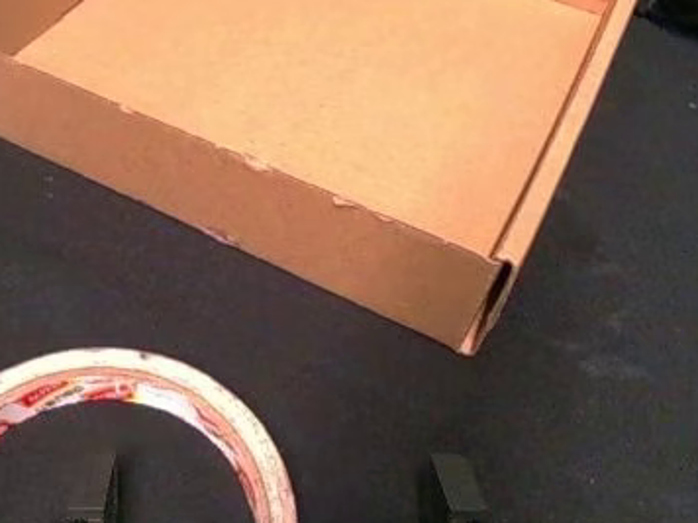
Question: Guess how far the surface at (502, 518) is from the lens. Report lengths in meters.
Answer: Around 0.190 meters.

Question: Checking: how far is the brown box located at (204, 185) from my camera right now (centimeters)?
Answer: Estimated at 21.6 centimeters.

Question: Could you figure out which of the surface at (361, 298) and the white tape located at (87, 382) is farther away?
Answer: The surface at (361, 298) sits farther back.

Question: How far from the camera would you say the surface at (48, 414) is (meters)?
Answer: 0.188 meters or so.

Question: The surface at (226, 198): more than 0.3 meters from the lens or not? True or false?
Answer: false

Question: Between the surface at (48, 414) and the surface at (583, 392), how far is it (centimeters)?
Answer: roughly 14.1 centimeters

